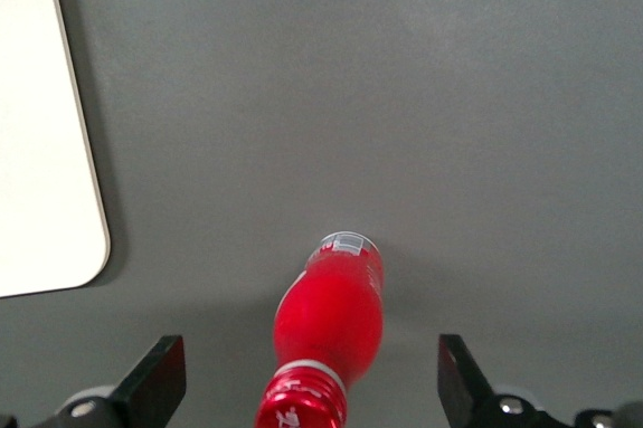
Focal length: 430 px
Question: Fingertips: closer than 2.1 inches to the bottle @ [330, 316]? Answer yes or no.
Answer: yes

